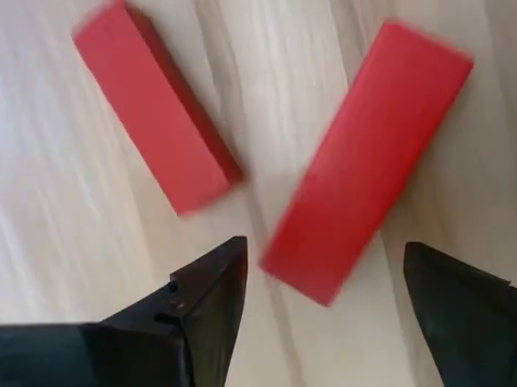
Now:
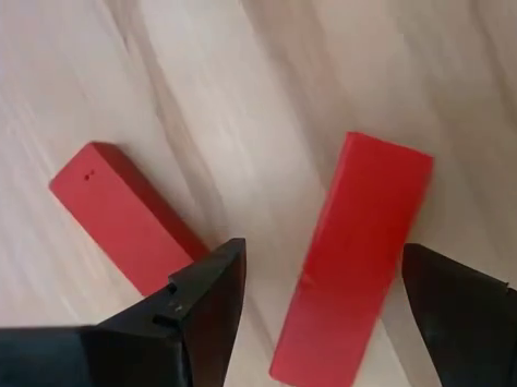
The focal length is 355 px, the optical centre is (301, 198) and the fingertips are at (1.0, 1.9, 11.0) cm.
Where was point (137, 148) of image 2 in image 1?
[165, 18]
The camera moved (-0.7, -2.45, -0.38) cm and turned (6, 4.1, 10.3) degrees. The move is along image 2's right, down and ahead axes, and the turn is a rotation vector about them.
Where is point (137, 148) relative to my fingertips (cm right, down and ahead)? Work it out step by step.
Match in image 1: (165, 18)
Lens distortion: small
Without the rotation = (165, 18) rotated by (-6, -4.1, -10.3) degrees = (115, 86)
Parallax in y = 86 - 148 = -62 px
Pixels from centre = 86 - 198 = -112 px
Depth = (focal length · move down - pixels from centre · move ahead) / parallax = (355 · (-2.45) - (-112) · (-0.38)) / (-62) = (-869.75 - 42.56) / (-62) = -912.31 / (-62) = 14.7 cm
Right of the camera = (x - centre x) · depth / focal length = (137 - 301) · 14.7 / 355 = -6.8 cm
Down from the camera = (y - centre y) · depth / focal length = (148 - 198) · 14.7 / 355 = -2.1 cm
From the fingertips = (right, down, depth) - fingertips = (-6.8, -2.1, 14.7) - (1.0, 1.9, 11.0) = (-7.8, -4.0, 3.7) cm
Between the fingers? no
